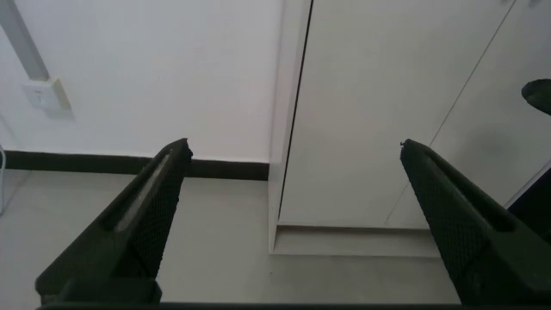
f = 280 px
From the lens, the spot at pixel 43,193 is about 33.1 inches away.
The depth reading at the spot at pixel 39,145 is 33.4 inches.
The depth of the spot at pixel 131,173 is 35.8 inches.
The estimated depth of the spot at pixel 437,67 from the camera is 17.1 inches.
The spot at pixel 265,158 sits 35.7 inches from the camera.
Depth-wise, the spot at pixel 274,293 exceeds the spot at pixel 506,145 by 7.3 inches.
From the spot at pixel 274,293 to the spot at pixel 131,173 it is 23.0 inches.
